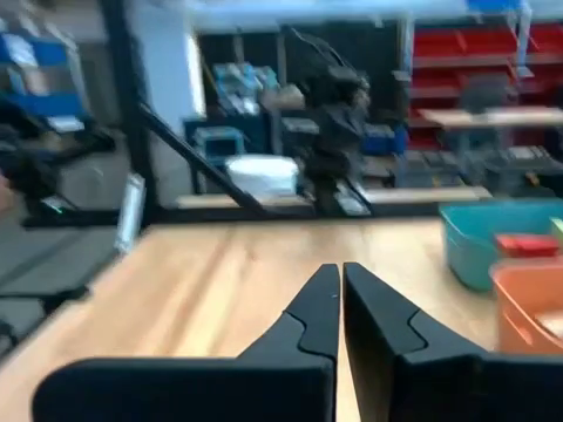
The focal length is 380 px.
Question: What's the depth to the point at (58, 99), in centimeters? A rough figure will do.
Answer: 380 cm

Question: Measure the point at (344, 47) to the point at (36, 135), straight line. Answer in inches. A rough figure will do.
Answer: 157 in

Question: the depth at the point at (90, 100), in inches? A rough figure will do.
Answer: 169 in

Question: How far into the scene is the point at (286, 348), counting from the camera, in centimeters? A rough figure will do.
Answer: 6 cm

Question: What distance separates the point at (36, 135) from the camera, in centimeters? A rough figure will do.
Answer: 79 cm

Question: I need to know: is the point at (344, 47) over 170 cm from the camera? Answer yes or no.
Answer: yes

